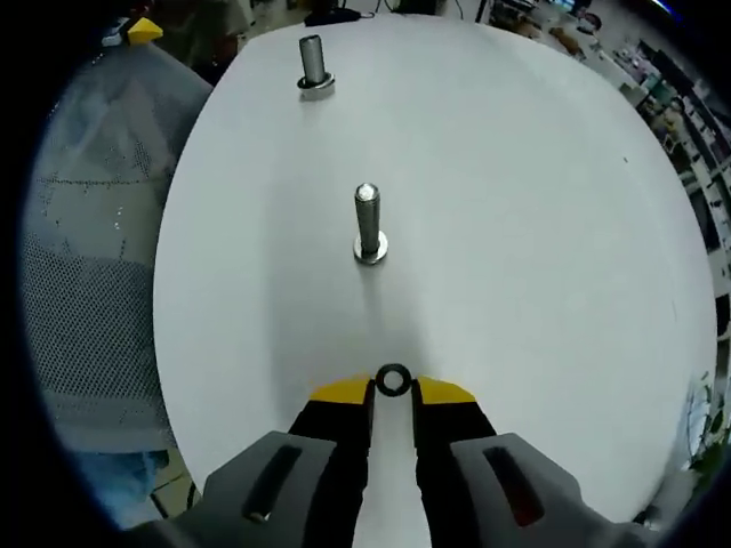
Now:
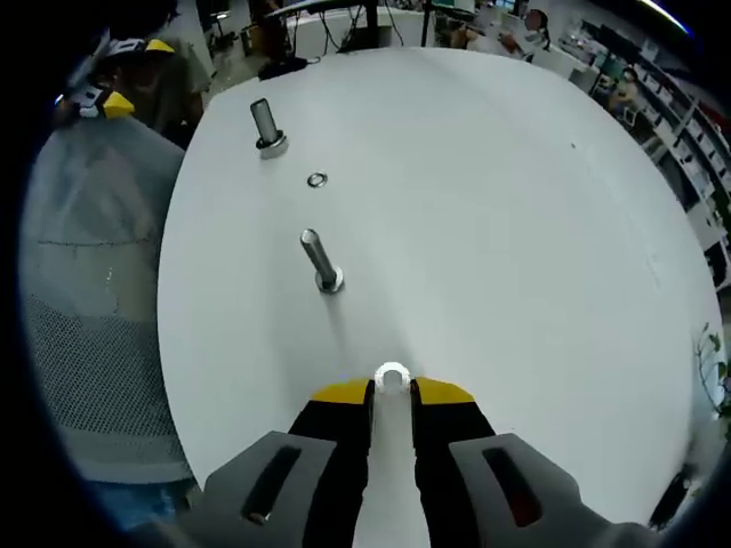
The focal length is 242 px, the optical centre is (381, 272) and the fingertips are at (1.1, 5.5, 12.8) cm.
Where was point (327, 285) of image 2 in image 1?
[366, 255]
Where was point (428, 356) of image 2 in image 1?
[446, 353]
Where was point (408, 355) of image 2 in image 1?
[424, 351]
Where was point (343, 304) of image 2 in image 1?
[381, 280]
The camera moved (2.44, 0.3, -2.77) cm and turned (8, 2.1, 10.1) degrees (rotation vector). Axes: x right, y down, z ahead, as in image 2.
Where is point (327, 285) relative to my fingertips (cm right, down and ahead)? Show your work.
Match in image 1: (366, 255)
Lens distortion: small
Without the rotation = (366, 255) rotated by (-8, -2.1, -10.1) degrees = (357, 292)
Shift in x = 357 - 327 = 30 px
Pixels from centre = 357 - 381 = -24 px
Depth = (focal length * move right - pixels from centre * move ahead) / shift = (242 * 2.44 - (-24) * (-2.77)) / 30 = (590.48 - 66.48) / 30 = 524 / 30 = 17.5 cm
Right of the camera = (x - centre x) * depth / focal length = (327 - 381) * 17.5 / 242 = -3.9 cm
Down from the camera = (y - centre y) * depth / focal length = (285 - 272) * 17.5 / 242 = 0.9 cm
Offset = (right, down, depth) - fingertips = (-3.9, 0.9, 17.5) - (1.1, 5.5, 12.8) = (-5.0, -4.6, 4.7) cm
Between the fingers? no
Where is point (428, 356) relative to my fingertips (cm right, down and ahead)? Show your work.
Match in image 1: (446, 353)
Lens distortion: too large to triangulate
Depth ~ 15.8 cm
Right of the camera ~ 3.3 cm
Down from the camera ~ 5.8 cm
Offset = (right, down, depth) - fingertips = (3.3, 5.8, 15.8) - (1.1, 5.5, 12.8) = (2.2, 0.3, 3.0) cm
Between the fingers? no
